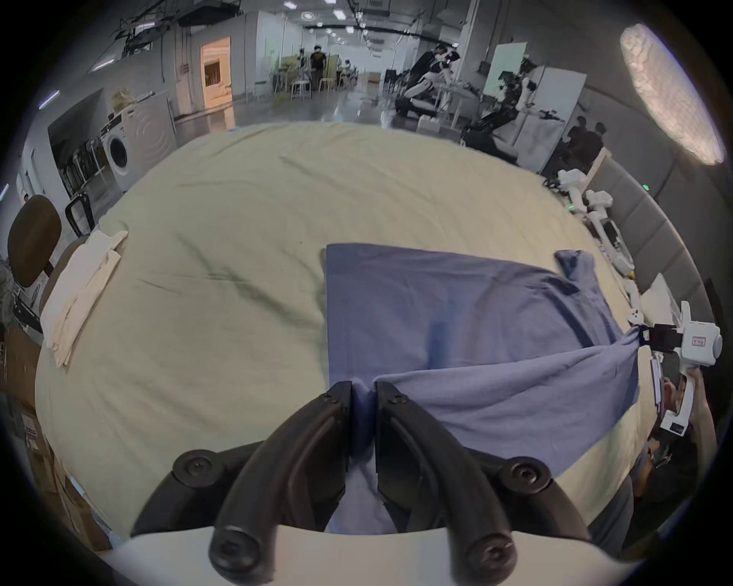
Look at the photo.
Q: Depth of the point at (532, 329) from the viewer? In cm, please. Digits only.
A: 23.9
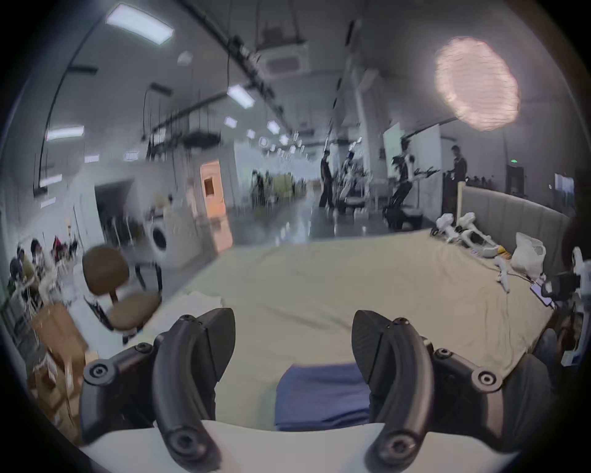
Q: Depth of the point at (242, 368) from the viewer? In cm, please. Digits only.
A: 36.5
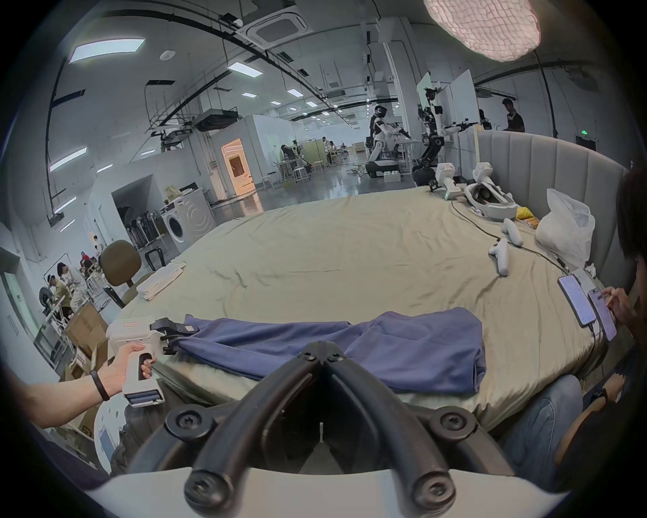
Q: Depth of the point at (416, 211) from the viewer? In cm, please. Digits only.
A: 74.0
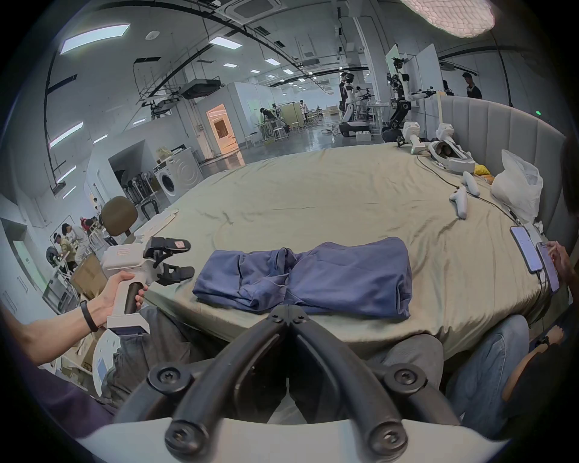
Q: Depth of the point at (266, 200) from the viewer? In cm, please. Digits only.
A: 63.2
